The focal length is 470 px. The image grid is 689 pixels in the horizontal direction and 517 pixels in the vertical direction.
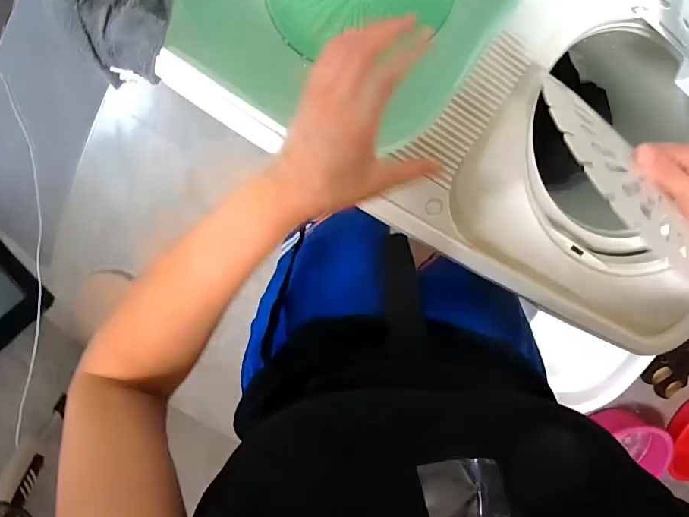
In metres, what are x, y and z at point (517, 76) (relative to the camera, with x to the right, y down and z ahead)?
(0.138, -0.151, 0.341)

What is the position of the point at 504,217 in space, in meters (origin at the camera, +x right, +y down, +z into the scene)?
(0.143, -0.037, 0.398)

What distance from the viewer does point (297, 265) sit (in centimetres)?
53.0

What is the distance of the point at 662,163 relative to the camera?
10.41 inches

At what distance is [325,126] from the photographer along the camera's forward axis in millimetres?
300

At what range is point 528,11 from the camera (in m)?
0.32

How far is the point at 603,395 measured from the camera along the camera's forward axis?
3.387 feet

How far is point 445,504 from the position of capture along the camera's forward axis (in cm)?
19.0

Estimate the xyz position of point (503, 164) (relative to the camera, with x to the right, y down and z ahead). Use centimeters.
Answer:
(13.8, -8.3, 38.4)

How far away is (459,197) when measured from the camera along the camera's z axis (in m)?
0.40

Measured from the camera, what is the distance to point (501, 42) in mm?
335

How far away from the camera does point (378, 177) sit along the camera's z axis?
320mm
